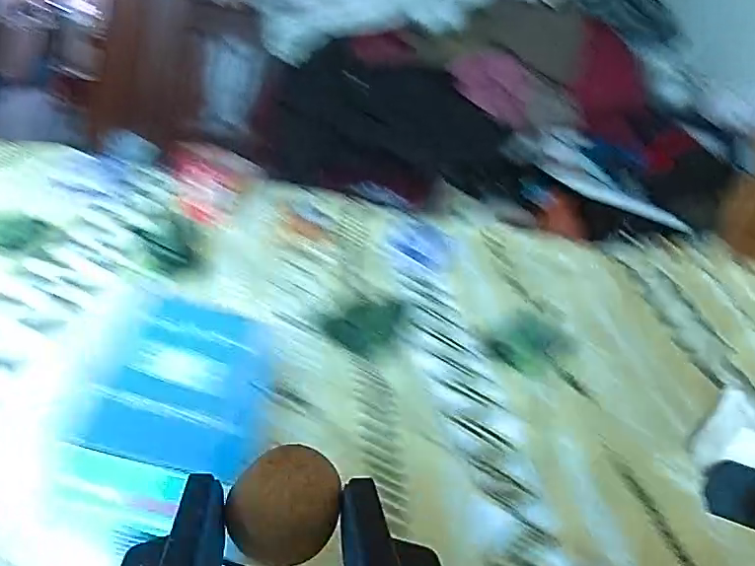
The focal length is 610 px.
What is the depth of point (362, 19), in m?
1.39
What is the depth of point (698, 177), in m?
1.23
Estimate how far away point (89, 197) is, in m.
0.94
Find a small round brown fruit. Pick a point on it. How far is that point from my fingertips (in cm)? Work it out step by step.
Where the fingertips would meet: at (287, 499), depth ≈ 13.1 cm
Small round brown fruit: at (281, 510), depth ≈ 10.8 cm
Forward = object depth - fingertip depth = 10.8 - 13.1 = -2.3 cm
Right of the fingertips ≈ -0.1 cm
Down from the fingertips ≈ -0.4 cm
Straight-line distance = √(forward² + right² + down²) = √((-2.3)² + (-0.1)² + (-0.4)²) = 2.3 cm
